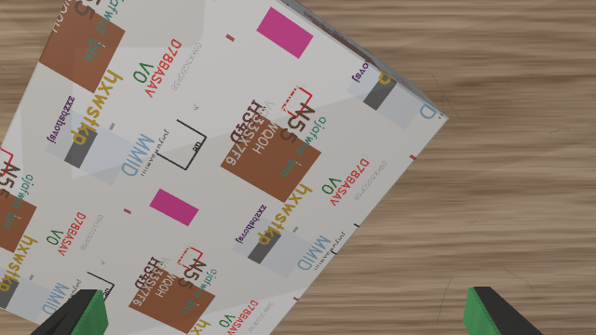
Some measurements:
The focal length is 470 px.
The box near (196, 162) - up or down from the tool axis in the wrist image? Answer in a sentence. In my own camera frame, to point at the box I have to go up.
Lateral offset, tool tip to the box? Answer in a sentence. Relative to the jaws, the side-to-side position of the box is 1.3 inches to the left.
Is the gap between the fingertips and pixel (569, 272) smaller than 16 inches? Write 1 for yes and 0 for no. 1
